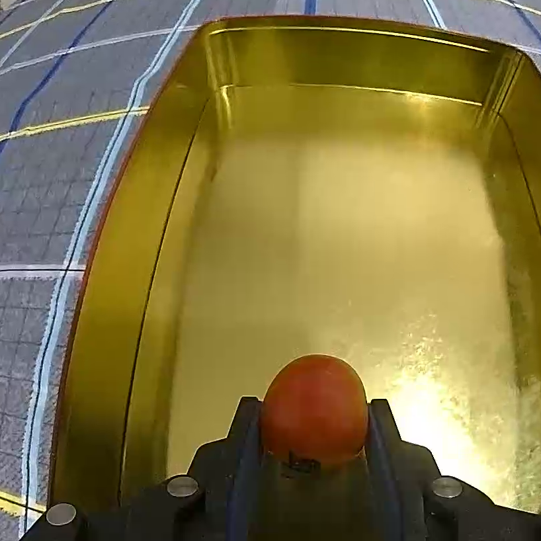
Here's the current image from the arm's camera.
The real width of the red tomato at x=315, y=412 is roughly 1.2 inches.
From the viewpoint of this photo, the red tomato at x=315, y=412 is 4.3 inches away.
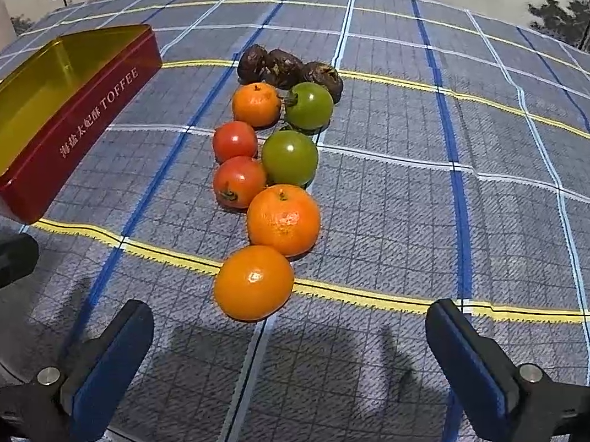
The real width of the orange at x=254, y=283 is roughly 1.5 inches.
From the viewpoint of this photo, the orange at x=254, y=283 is 5.9 inches away.
